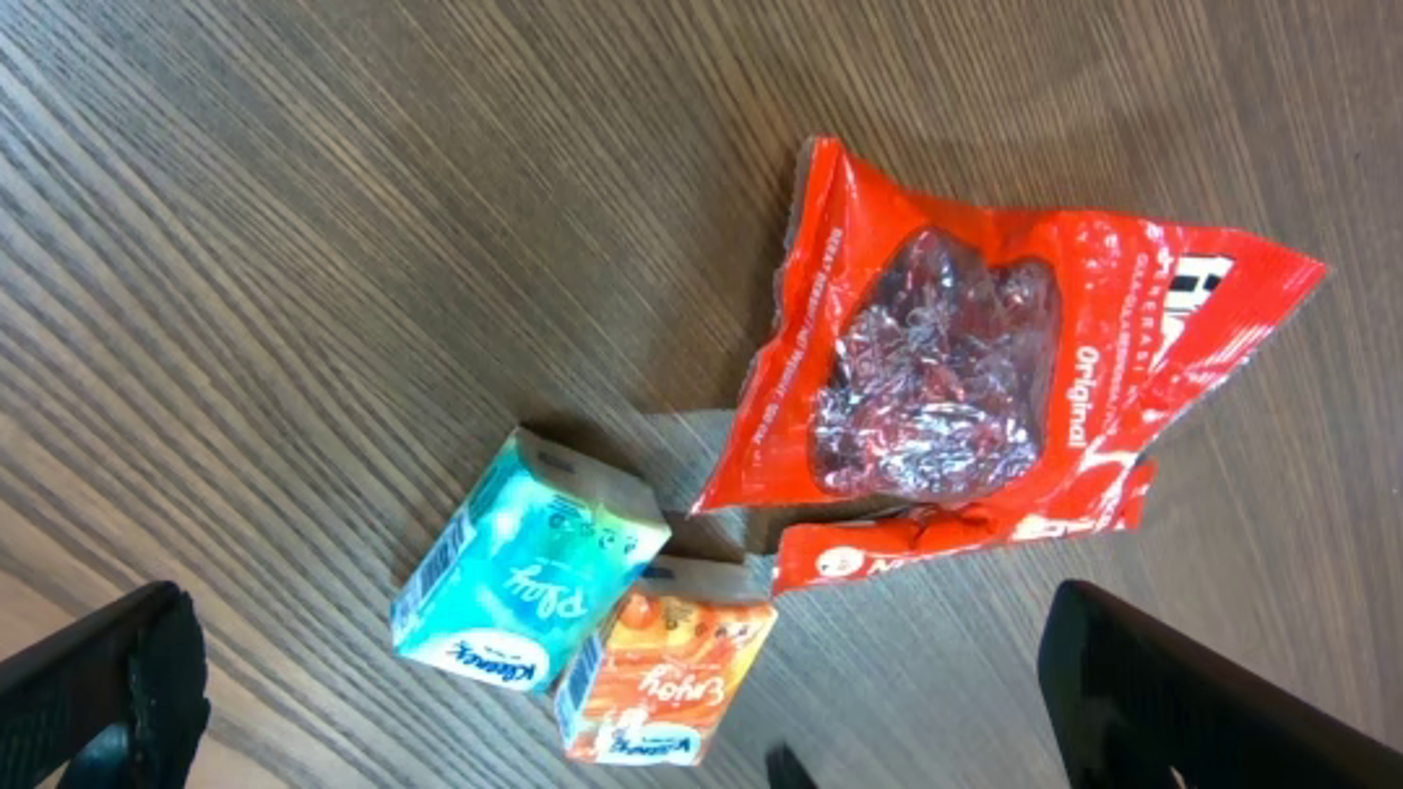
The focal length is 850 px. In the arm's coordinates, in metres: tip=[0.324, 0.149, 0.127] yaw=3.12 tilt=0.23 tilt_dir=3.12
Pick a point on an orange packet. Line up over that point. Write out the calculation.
Orange packet: pixel (659, 667)
Going straight down, the gripper lands at: (494, 218)
Error right in the picture ≈ 0.042 m
Error up in the picture ≈ -0.144 m
Picture right, in the arm's axes = (cos(yaw), sin(yaw)) = (cos(3.12), sin(3.12)) = (-1.000, 0.022)
Picture up, in the arm's axes = (-sin(yaw), cos(yaw)) = (-0.022, -1.000)
Move = error right × picture right + error up × picture up = 0.042 × (-1.000, 0.022) + (-0.144) × (-0.022, -1.000) = (-0.039, 0.145) m
Target = tip + move = (0.324, 0.149) + (-0.039, 0.145) = (0.285, 0.294) m
Distance to move = √((-0.039)² + 0.145²) = 0.150 m
Lined up already (within 0.02 m)? 0.150 ≥ 0.02, so no
